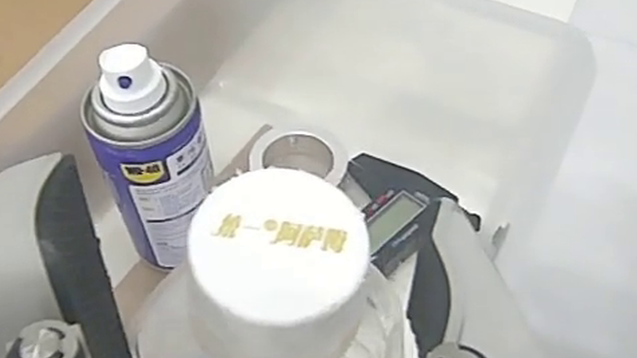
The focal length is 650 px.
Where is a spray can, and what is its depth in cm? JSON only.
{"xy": [144, 114], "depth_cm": 22.9}
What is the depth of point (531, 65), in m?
0.273
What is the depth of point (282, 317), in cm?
10.9
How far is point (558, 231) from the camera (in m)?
1.138
